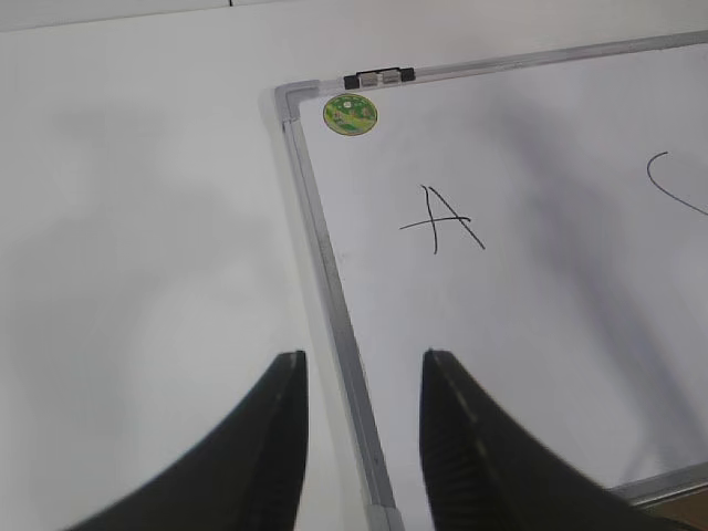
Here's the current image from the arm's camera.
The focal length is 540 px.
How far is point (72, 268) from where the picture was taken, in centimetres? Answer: 44.5 centimetres.
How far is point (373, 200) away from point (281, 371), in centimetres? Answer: 39.2 centimetres.
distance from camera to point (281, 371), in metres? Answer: 0.104 metres.
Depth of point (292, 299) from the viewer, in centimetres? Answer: 44.5 centimetres.
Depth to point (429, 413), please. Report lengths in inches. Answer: 4.2 inches.
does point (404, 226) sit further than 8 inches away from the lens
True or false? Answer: True.
